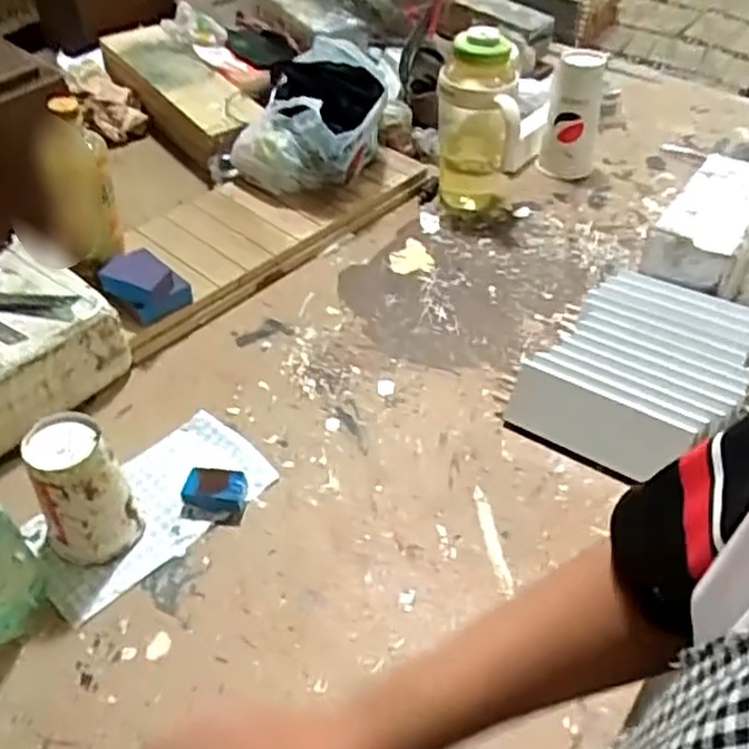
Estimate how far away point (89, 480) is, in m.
0.611
